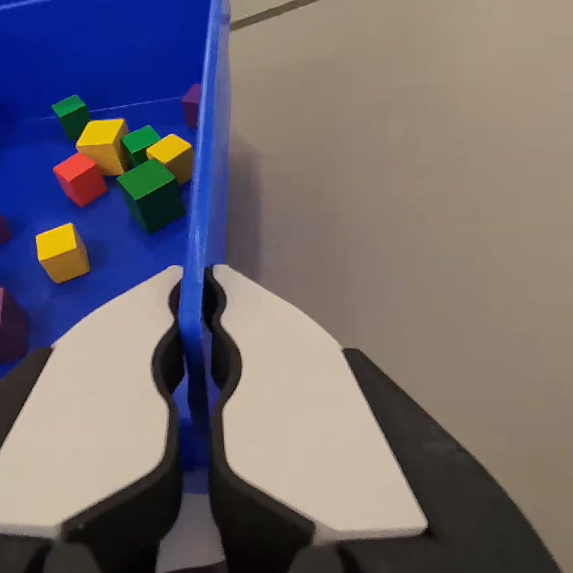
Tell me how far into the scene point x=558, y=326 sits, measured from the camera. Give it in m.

Approximately 0.204 metres.

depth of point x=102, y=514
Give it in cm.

Approximately 6.0 centimetres.

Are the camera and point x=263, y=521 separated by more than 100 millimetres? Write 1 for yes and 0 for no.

0

